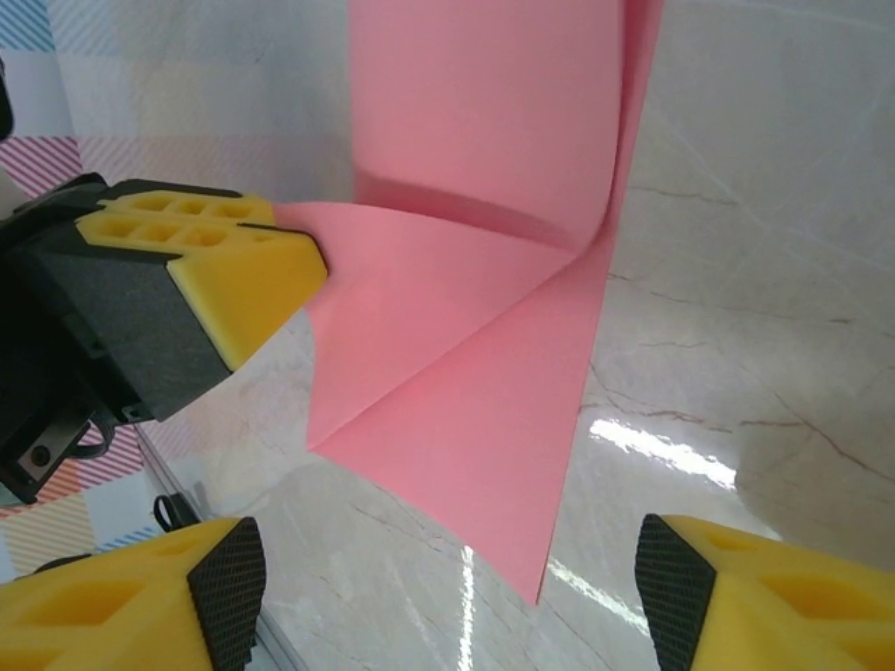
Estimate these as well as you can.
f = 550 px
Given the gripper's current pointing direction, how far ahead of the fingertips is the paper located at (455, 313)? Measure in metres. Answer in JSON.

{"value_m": 0.061}

